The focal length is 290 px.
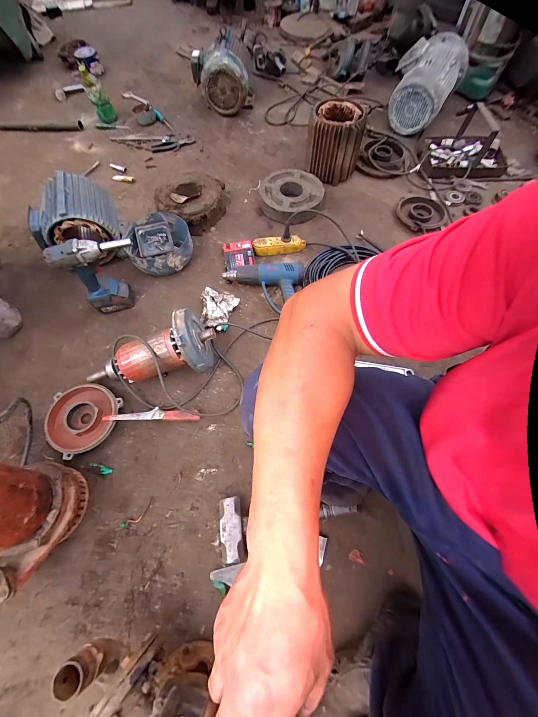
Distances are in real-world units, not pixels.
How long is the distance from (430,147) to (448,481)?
1278 millimetres

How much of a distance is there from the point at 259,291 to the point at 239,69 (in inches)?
43.37

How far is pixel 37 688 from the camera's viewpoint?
0.554 meters

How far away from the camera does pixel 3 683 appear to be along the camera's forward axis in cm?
55.3

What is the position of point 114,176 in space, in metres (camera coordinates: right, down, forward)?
(-0.660, -0.776, 1.219)

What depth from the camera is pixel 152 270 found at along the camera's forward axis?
943 millimetres

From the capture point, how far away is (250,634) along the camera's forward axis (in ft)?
0.702

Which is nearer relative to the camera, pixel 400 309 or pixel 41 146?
pixel 400 309

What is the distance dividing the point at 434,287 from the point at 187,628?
0.778 m

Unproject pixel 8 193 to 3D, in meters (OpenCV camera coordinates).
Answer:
(-1.106, -0.702, 1.215)

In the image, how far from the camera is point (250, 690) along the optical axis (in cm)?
19.8

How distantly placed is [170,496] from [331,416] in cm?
60.4

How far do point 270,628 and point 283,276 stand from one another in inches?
32.93

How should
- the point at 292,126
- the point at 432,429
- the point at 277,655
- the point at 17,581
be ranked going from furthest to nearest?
the point at 292,126 > the point at 17,581 > the point at 432,429 > the point at 277,655

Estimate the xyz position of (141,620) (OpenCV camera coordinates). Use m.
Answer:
(-0.268, 0.549, 0.600)

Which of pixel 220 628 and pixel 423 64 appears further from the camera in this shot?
pixel 423 64

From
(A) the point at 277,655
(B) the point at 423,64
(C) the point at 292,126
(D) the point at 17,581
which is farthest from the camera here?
(C) the point at 292,126

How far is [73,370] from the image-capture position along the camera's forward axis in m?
0.851

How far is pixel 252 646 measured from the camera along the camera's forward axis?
0.687 feet

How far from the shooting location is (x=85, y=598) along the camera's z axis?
615 millimetres

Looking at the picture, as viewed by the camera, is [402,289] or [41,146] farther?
[41,146]

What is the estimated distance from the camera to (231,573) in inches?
24.86

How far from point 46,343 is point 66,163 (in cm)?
89.7
